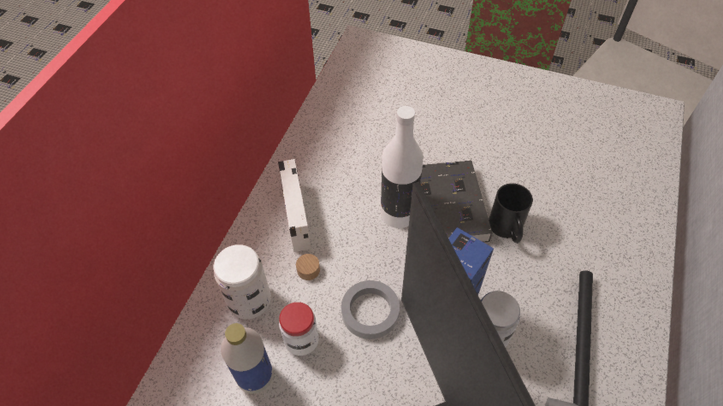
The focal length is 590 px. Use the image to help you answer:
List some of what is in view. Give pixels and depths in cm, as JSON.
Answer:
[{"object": "jar", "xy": [299, 328], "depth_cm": 98.6}, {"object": "bottle", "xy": [246, 358], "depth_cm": 91.3}, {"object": "box", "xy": [294, 205], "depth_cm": 114.7}]

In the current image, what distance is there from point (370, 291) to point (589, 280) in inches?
16.43

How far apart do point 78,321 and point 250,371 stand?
1.067ft

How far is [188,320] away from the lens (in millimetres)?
1104

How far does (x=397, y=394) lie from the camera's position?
1020 millimetres

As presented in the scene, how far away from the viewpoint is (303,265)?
1140 millimetres

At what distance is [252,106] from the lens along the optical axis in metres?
1.446

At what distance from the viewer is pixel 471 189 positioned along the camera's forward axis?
1.233 metres

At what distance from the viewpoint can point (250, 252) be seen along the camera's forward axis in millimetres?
1023

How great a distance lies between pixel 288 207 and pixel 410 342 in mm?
343

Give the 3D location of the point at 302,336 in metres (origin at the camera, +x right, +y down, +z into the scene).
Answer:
(-0.099, 0.225, 0.997)

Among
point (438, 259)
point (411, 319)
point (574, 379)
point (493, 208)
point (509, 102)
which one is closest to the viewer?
point (438, 259)

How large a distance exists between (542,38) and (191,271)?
1807 mm

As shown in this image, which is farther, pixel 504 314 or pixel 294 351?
pixel 294 351

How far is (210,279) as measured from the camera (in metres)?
1.154

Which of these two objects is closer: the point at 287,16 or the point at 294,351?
the point at 294,351

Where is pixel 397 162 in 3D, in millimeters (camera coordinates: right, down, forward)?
(64, -72, 1058)

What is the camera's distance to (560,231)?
1.210 meters
